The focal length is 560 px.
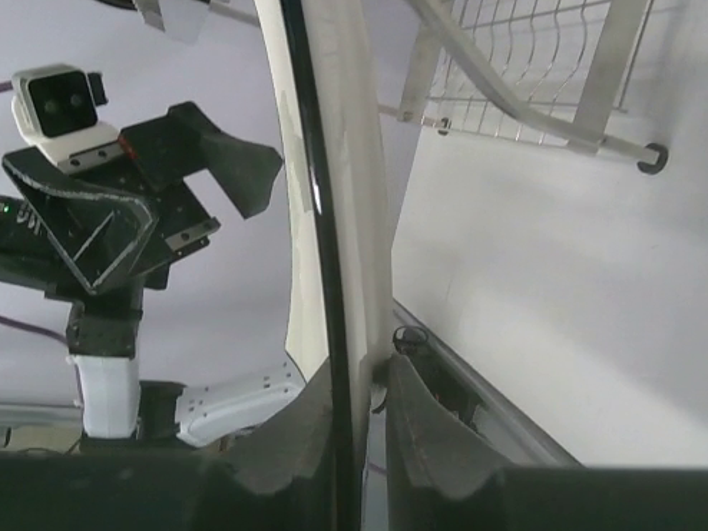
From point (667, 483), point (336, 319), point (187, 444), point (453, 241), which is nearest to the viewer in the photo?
point (667, 483)

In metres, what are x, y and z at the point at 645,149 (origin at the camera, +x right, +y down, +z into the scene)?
(0.220, -0.087, 0.417)

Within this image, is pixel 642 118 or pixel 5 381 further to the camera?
pixel 5 381

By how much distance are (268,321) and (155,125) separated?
0.574 meters

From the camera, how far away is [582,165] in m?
0.509

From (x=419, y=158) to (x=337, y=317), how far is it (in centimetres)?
77.3

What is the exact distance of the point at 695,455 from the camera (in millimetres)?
356

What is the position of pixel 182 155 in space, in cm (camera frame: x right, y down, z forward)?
(-12.4, -8.0, 41.2)

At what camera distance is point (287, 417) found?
3.68 inches

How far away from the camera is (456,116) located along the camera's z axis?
0.756m

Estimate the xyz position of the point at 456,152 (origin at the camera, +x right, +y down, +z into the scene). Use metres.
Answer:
(0.136, -0.149, 0.744)

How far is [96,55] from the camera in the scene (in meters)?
0.769

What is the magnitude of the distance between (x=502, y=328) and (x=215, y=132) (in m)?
0.351

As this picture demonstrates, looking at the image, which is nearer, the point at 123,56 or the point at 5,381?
the point at 123,56

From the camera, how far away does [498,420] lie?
562 mm

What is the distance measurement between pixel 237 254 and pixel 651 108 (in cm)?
63.5

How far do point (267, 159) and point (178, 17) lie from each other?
0.132 meters

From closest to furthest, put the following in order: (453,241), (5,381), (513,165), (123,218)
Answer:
(123,218)
(513,165)
(453,241)
(5,381)

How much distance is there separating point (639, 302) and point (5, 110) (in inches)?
30.89

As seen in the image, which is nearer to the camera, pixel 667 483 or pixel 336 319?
pixel 667 483

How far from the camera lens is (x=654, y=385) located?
0.396 m

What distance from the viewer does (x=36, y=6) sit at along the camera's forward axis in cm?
73.6

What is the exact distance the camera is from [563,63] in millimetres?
563
